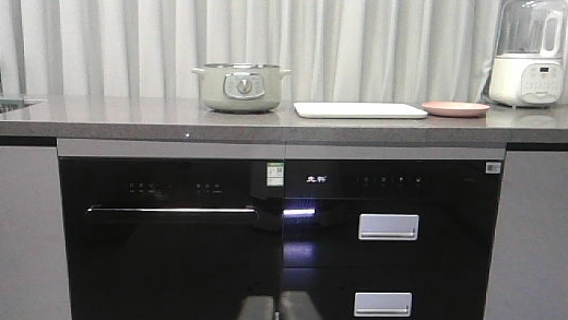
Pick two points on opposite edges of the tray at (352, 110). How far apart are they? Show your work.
True size ≈ 39.0 cm
Opposite edges: (295, 110), (427, 111)
Size in the image = √((427 - 295)² + (111 - 110)²) = 132 px
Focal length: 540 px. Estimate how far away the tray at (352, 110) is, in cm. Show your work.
Distance = focal length · true size / size in the image = 540 · 39.0 / 132 = 159.5 cm
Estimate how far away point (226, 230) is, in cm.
148.1
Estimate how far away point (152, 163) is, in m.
1.422
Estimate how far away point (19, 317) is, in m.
1.521
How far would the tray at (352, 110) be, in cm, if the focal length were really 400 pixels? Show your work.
Distance = focal length · true size / size in the image = 400 · 39.0 / 132 = 118.2 cm
